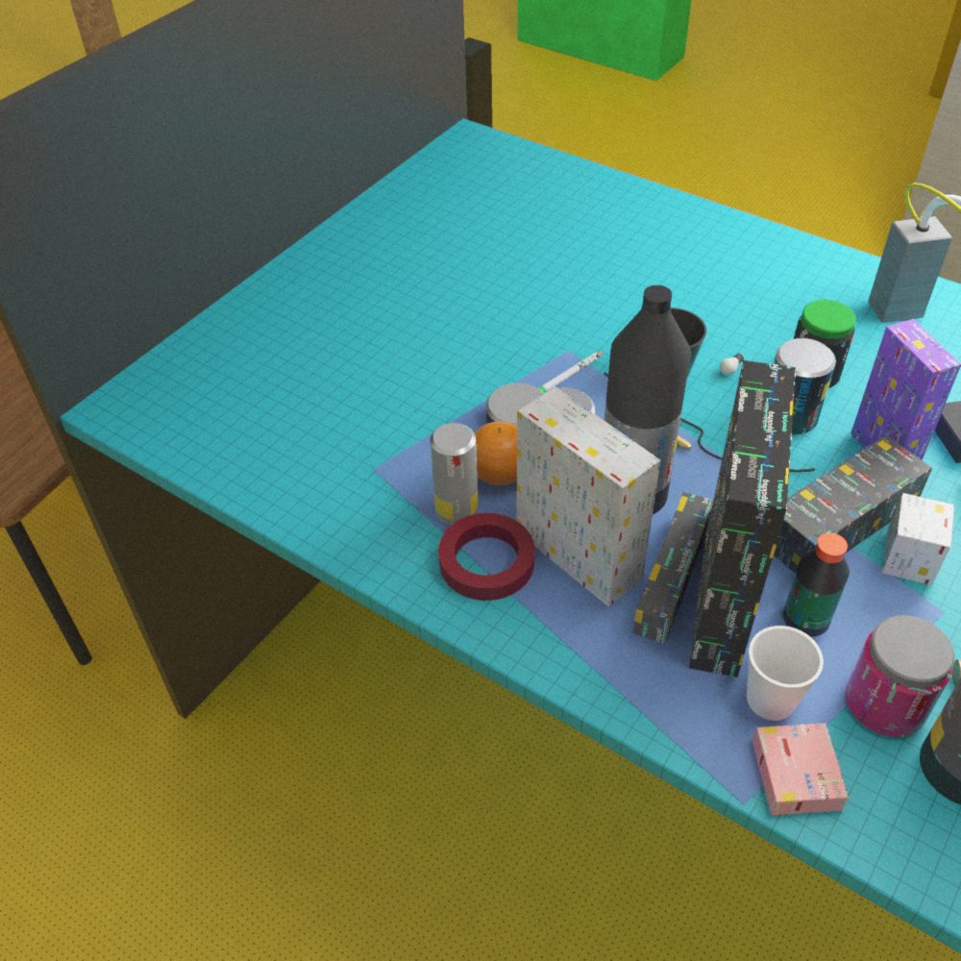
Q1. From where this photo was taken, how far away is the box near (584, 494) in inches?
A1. I'd say 44.6 inches.

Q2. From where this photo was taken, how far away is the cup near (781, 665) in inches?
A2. I'd say 44.6 inches.

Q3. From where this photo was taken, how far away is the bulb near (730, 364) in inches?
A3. I'd say 57.9 inches.

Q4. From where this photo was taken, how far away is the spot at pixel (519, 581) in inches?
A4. I'd say 48.4 inches.

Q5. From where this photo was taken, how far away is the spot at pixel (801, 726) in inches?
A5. I'd say 42.6 inches.

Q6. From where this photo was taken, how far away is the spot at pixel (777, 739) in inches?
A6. I'd say 42.3 inches.

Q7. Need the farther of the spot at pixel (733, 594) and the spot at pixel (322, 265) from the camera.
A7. The spot at pixel (322, 265), by depth.

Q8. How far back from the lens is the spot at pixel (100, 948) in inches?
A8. Depth: 69.0 inches.

